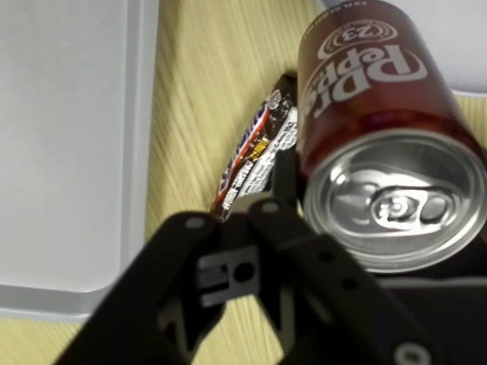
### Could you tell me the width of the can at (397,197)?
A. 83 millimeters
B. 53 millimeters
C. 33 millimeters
B. 53 millimeters

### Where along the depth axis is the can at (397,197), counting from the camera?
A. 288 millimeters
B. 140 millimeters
B. 140 millimeters

